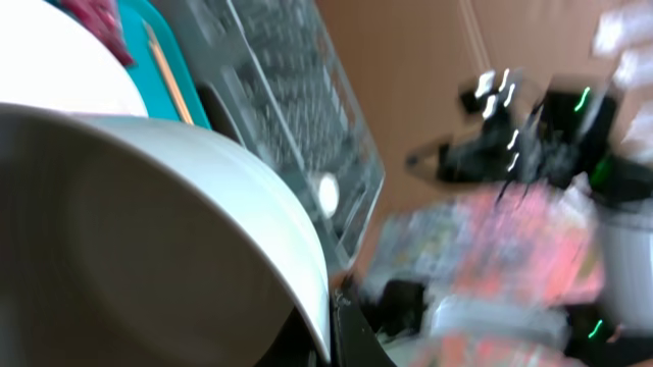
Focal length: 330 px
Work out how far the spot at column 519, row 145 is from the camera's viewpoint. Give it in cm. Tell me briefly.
Roughly 33.3 cm.
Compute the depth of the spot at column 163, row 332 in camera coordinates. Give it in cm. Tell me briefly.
Estimated at 12.4 cm.
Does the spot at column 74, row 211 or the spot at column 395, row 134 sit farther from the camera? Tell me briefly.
The spot at column 395, row 134 is the farther one.
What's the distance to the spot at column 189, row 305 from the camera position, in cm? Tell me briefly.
The camera is 12.1 cm from the spot at column 189, row 305.
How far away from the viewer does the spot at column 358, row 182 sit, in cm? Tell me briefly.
Approximately 81.3 cm.
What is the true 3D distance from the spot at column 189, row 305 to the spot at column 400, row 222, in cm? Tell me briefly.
Straight line: 98.9 cm.
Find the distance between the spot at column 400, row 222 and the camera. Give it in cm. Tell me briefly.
About 106.5 cm from the camera.
